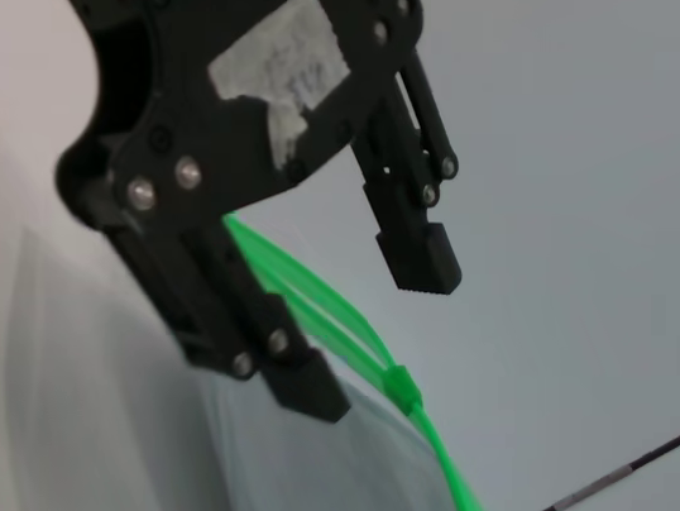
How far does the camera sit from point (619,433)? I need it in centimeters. 40.5
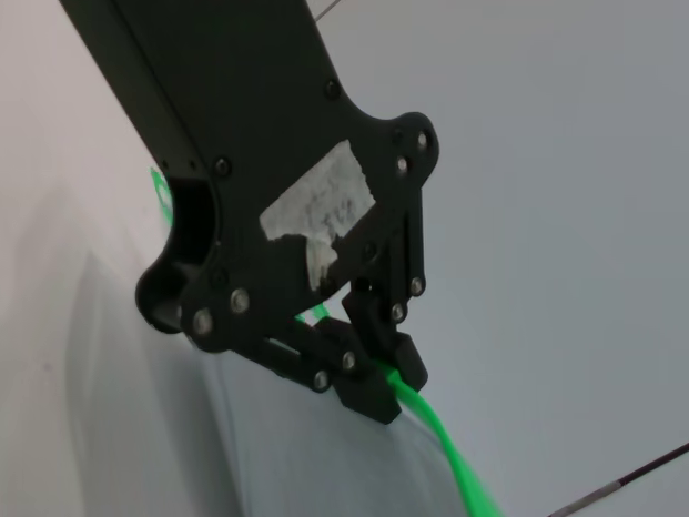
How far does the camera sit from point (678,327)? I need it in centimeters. 40.3
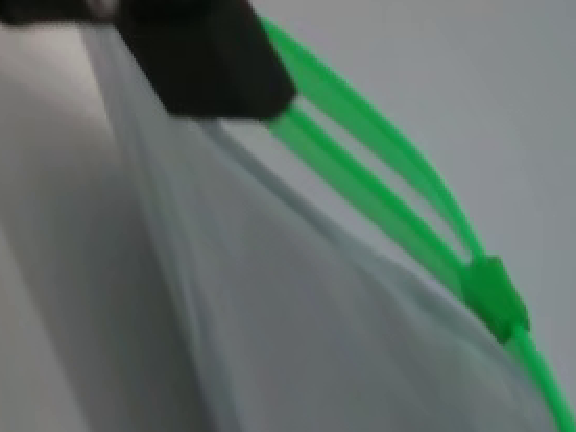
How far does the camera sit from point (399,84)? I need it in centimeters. 47.4
